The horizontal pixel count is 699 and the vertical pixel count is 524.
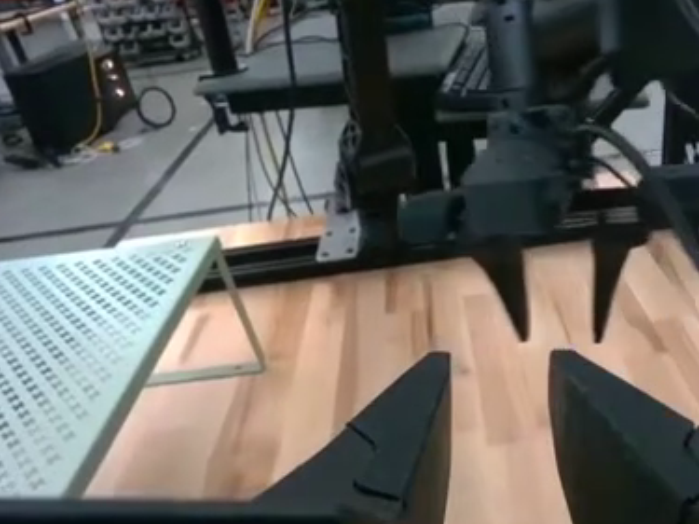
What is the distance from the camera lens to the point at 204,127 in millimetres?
4364

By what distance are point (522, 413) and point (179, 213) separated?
9.518 feet

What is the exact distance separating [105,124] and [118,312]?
443.9 cm

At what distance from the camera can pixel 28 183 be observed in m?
4.000

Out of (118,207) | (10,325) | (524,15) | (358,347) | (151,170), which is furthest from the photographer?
(151,170)

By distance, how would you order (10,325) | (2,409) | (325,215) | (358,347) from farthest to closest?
(325,215) > (358,347) > (10,325) > (2,409)

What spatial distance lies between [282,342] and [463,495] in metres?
0.282

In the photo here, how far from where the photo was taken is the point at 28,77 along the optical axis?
397.9cm

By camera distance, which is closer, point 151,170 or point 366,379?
point 366,379

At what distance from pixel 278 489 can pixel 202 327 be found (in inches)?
26.63

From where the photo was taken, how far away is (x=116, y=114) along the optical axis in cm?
462.1

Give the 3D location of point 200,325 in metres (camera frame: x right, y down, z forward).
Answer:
(-0.165, 0.072, 0.719)

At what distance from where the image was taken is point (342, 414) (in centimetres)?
54.2

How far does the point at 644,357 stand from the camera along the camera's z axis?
515 millimetres

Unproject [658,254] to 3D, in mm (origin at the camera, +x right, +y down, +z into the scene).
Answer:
(353, -9, 645)

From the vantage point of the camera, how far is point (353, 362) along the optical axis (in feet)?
1.973

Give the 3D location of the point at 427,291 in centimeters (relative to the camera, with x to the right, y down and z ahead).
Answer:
(9.0, 3.4, 68.1)

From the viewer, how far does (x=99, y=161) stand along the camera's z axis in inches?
162.61

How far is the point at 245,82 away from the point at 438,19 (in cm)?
50.0

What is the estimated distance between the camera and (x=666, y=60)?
26.0cm

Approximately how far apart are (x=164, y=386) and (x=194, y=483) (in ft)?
0.478

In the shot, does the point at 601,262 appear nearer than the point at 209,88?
Yes

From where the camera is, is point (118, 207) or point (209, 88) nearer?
point (209, 88)
